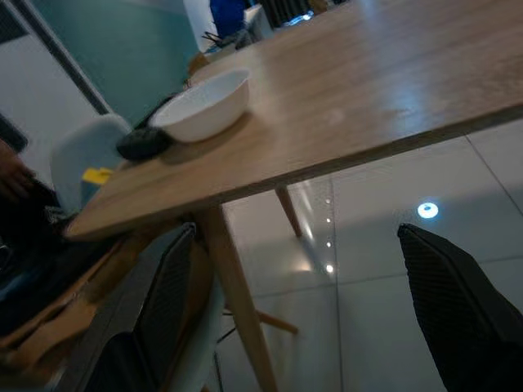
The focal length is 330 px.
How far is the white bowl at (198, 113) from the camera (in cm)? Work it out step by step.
Physical size ≈ 12.5 cm
Opposite edges: (166, 131), (248, 86)
Size in the image = √((248 − 166)² + (131 − 86)²) = 94 px
Depth = focal length × physical size / size in the image = 330 × 12.5 / 94 = 43.9 cm
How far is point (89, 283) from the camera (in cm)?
42.4
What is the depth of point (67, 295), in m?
0.403
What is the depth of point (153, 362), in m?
0.073
